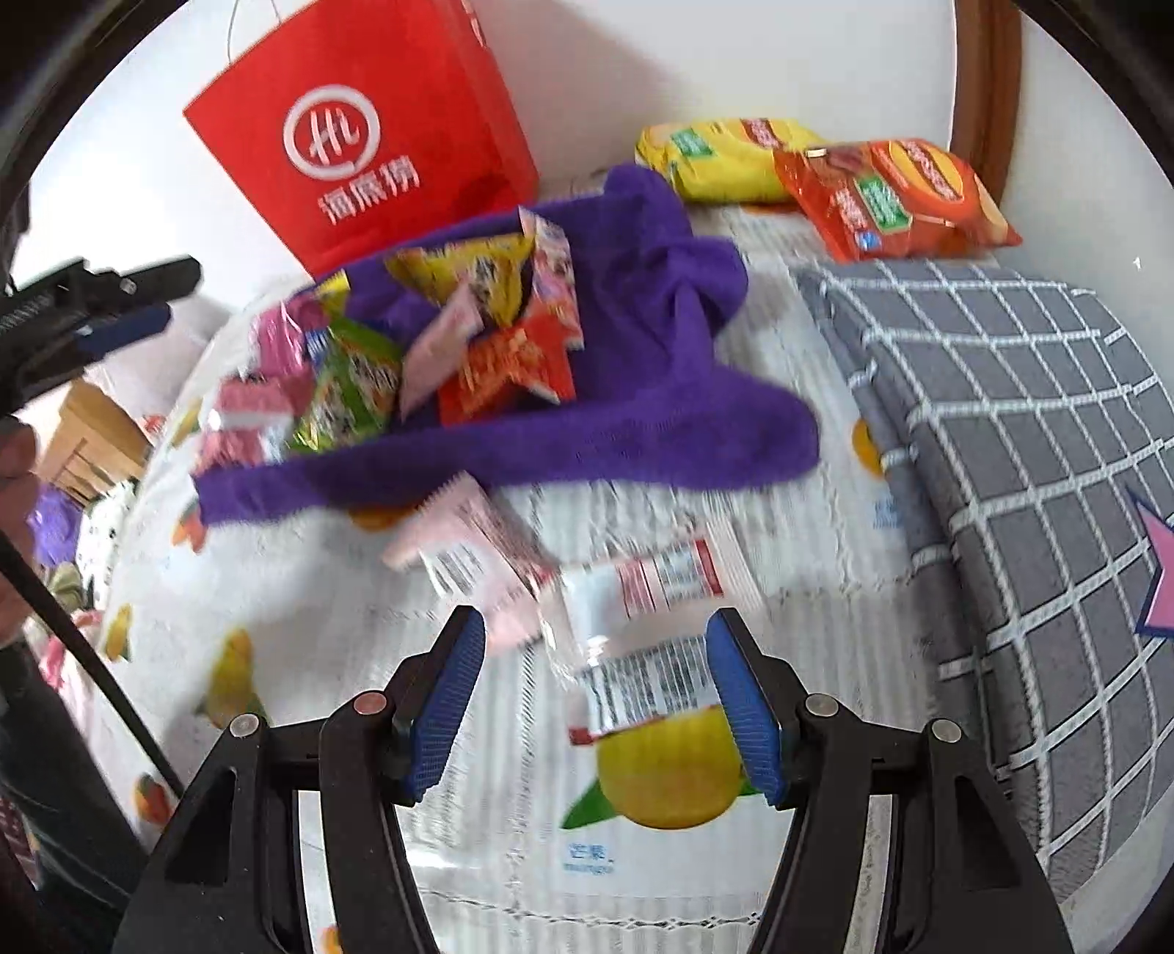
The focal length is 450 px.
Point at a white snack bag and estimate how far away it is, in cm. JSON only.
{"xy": [621, 624], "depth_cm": 15.4}
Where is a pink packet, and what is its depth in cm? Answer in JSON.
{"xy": [478, 561], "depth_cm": 16.5}
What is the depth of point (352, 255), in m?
0.33
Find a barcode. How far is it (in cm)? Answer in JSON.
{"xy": [662, 680], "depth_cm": 13.7}
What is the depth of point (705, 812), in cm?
12.0
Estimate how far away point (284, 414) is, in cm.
22.4
